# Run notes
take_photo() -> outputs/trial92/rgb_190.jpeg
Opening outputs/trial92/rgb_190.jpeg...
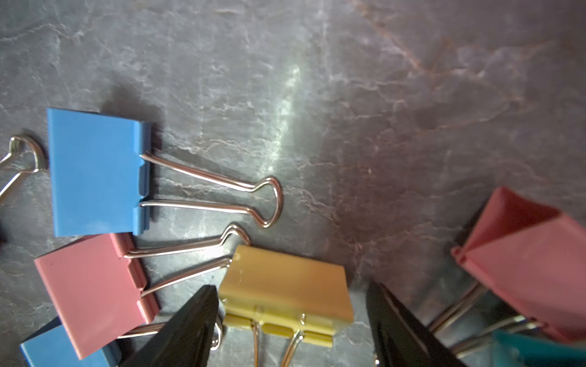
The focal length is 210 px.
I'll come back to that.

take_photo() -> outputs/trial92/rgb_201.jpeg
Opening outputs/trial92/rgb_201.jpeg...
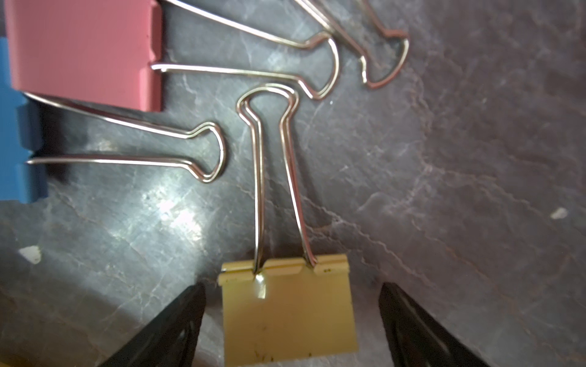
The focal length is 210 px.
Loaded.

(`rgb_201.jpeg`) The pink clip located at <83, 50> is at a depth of 7 centimetres.
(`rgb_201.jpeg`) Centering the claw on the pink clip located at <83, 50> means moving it 7 centimetres left and 9 centimetres up.
